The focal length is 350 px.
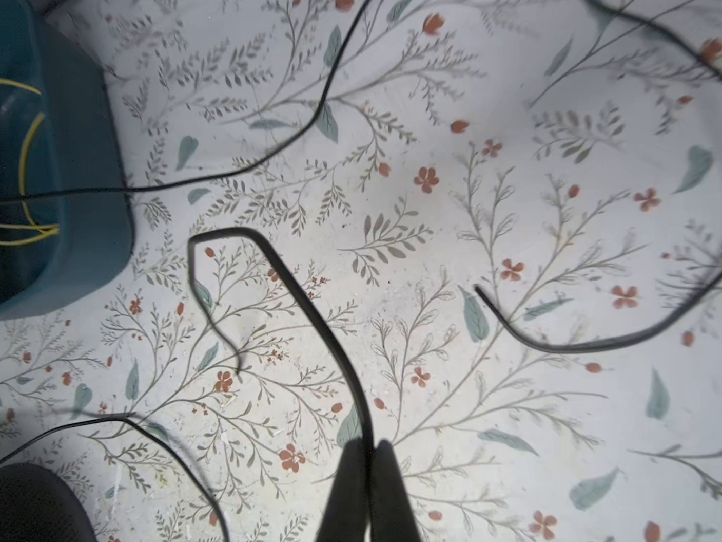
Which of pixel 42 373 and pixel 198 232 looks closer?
pixel 198 232

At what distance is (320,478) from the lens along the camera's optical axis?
24.4 cm

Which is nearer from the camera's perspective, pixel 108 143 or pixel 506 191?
pixel 506 191

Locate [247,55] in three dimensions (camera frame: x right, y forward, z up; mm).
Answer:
(-95, 288, 168)

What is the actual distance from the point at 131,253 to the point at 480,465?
12.54 inches

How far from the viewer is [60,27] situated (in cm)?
36.0

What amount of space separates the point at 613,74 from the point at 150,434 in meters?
0.41

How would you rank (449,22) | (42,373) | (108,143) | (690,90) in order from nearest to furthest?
(690,90) → (449,22) → (108,143) → (42,373)

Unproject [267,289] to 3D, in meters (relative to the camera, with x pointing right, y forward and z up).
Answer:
(-0.071, 0.267, -0.013)

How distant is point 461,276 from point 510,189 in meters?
0.06

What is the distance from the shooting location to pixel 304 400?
25.2cm

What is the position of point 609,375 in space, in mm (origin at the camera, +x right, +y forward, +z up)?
(143, 196, -56)

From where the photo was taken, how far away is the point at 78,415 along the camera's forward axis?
0.32 metres

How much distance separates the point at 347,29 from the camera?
0.26 meters

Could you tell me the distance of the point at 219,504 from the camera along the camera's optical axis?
0.875ft

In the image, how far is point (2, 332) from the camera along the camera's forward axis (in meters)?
0.35

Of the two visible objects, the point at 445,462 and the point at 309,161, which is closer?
the point at 445,462

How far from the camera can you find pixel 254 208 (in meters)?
0.28

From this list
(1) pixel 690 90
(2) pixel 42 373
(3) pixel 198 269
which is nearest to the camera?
(1) pixel 690 90

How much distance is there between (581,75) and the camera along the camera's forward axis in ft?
0.69

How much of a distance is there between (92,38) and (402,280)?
38.2 cm

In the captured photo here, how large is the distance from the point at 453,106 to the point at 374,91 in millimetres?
59

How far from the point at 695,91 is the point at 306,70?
0.25 m
